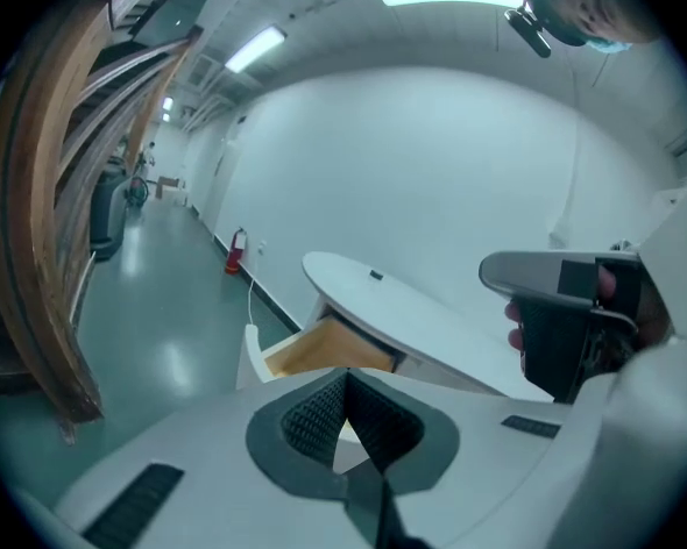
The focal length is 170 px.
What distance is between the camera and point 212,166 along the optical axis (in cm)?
234.2

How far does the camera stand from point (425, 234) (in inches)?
31.16

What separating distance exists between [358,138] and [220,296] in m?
1.51

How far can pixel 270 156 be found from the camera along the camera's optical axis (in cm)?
143.9

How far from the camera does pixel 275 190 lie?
136.8 cm

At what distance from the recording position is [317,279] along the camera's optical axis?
349 millimetres

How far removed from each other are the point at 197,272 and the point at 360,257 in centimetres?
144.6

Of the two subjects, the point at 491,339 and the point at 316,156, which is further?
the point at 316,156

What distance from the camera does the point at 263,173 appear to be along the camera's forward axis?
147.6cm

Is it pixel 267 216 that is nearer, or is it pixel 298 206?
pixel 298 206

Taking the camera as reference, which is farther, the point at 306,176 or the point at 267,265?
the point at 267,265

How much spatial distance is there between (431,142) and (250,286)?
1690 millimetres

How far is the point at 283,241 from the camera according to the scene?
1.29 metres

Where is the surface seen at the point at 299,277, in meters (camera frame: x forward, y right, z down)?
(1.195, -0.302, 0.019)

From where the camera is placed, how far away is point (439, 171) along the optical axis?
2.446 feet

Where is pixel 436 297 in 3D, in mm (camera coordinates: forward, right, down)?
(762, 434, 104)

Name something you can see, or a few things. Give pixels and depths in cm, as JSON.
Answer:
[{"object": "red fire extinguisher", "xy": [234, 252], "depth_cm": 146.1}, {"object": "white wall", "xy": [436, 173], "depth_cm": 75.5}]

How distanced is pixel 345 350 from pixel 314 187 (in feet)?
3.54
